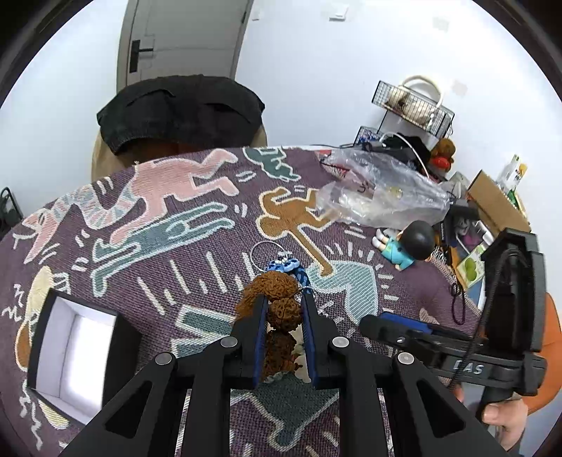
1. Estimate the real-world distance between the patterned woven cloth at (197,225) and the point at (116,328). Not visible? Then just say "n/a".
Approximately 7.6 inches.
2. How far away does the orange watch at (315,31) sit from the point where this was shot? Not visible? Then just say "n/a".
n/a
